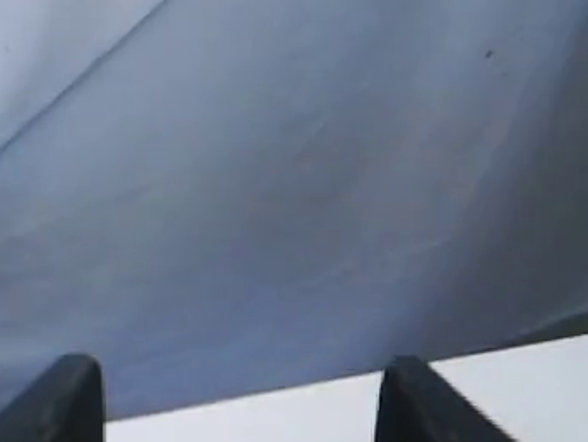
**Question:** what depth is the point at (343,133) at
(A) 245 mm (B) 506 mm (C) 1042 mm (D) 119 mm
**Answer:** (C)

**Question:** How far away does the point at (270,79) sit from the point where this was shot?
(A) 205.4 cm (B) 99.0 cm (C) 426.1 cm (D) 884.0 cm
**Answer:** (B)

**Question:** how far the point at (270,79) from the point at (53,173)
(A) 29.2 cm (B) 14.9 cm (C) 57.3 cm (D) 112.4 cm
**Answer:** (A)

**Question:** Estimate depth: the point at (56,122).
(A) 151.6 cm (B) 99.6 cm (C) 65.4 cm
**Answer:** (B)

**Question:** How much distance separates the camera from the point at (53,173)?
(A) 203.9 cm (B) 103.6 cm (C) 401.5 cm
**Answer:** (B)

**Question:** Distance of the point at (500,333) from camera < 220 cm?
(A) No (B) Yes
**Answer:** (B)

